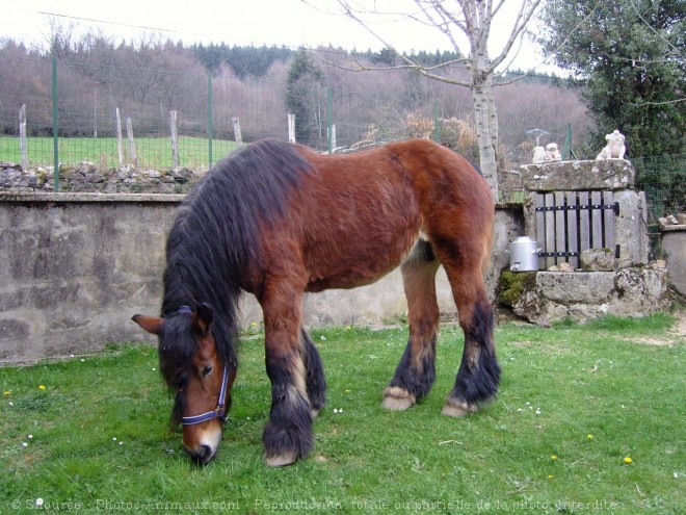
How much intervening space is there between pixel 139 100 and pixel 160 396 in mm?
6469

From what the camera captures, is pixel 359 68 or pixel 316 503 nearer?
pixel 316 503

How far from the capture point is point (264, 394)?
496cm

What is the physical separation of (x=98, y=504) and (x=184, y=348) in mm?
934

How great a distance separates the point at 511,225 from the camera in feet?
29.3

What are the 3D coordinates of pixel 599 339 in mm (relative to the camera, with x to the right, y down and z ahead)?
(3124, 1001, 6883)

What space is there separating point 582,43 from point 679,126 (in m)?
2.74

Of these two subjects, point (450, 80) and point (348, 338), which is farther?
point (450, 80)

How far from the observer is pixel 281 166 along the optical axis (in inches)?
160

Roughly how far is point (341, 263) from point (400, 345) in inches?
111

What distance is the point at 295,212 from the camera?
13.0 feet

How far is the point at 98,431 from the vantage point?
4.09 m

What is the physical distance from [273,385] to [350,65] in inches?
315

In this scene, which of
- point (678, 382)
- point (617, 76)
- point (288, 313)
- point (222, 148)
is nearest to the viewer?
point (288, 313)

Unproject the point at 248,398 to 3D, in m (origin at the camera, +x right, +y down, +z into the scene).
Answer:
(-0.80, 1.21, 4.82)

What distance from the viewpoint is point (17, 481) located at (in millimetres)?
3291

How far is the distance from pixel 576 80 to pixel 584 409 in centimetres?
1078

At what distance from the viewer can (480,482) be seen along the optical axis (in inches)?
132

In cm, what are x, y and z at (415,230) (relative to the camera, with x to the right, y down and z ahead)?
(58, -22, 453)

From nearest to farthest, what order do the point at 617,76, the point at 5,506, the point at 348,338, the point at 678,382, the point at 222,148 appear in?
the point at 5,506 < the point at 678,382 < the point at 348,338 < the point at 222,148 < the point at 617,76

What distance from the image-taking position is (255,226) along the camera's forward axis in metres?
3.75

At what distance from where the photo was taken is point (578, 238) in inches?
330
